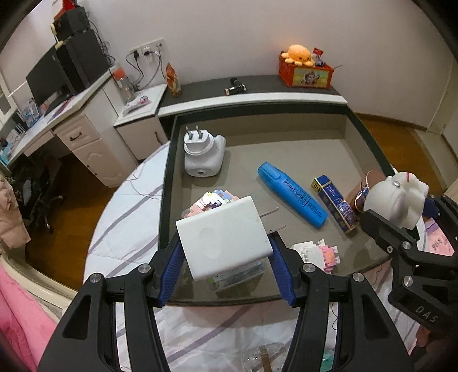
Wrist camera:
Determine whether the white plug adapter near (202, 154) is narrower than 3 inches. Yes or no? Yes.
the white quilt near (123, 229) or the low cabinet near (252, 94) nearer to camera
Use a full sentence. Of the white quilt near (123, 229) and the low cabinet near (252, 94), the one in front from the camera's view is the white quilt.
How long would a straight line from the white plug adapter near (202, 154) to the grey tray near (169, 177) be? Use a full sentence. The white plug adapter near (202, 154) and the grey tray near (169, 177) sit about 1.9 inches from each other.
